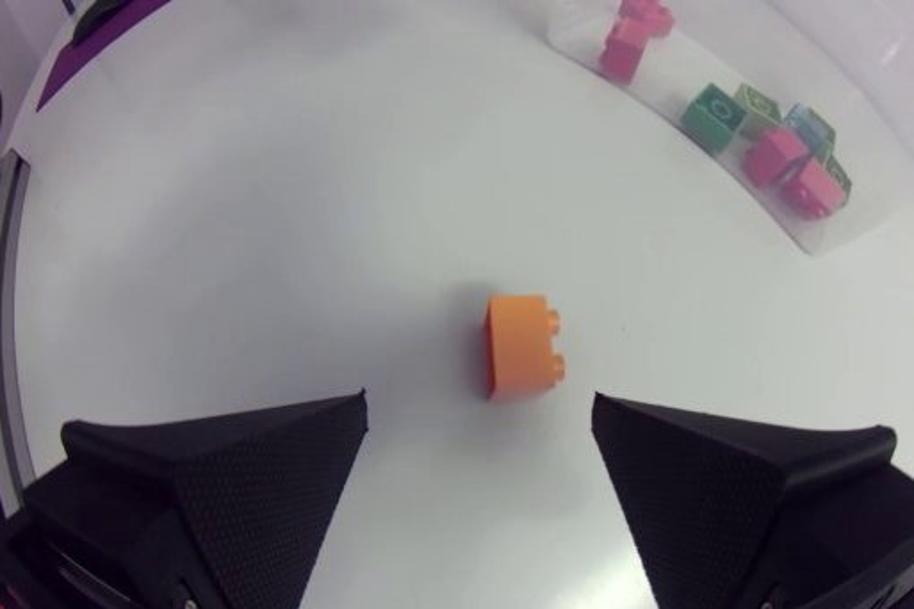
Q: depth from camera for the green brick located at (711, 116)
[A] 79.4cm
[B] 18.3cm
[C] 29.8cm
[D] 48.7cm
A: [B]
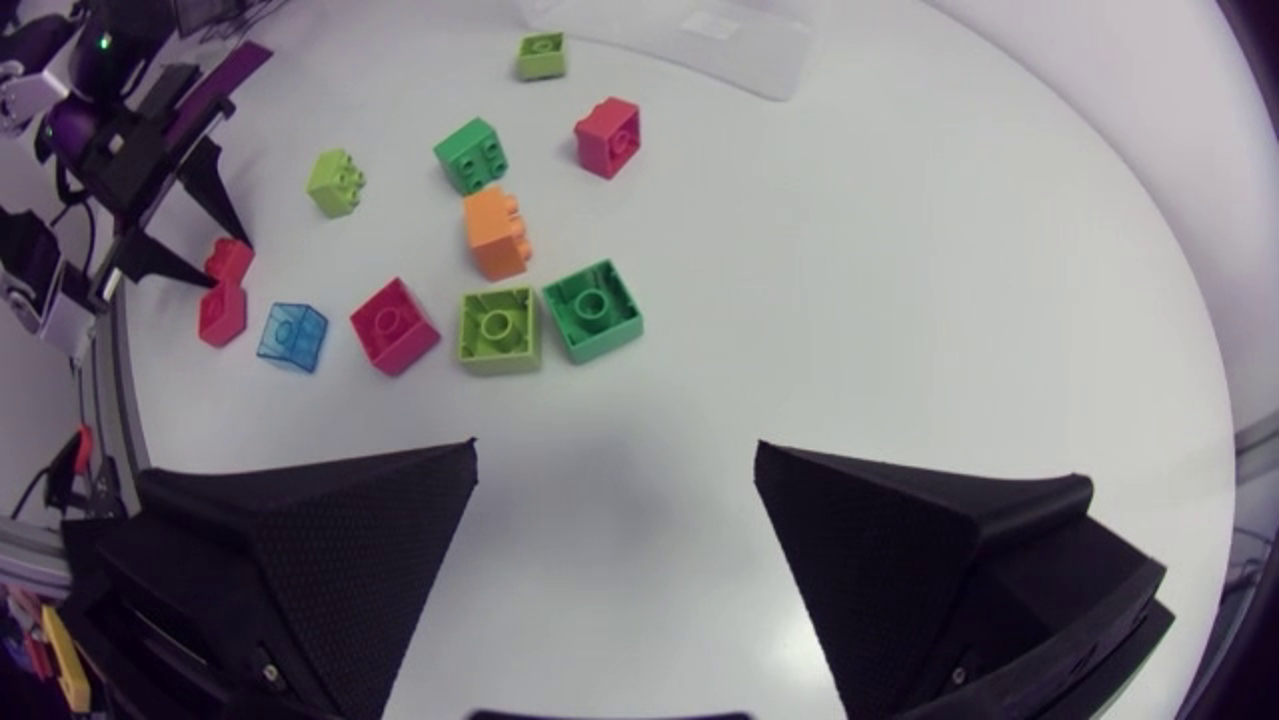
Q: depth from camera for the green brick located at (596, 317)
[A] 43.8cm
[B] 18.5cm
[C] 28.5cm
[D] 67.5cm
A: [B]
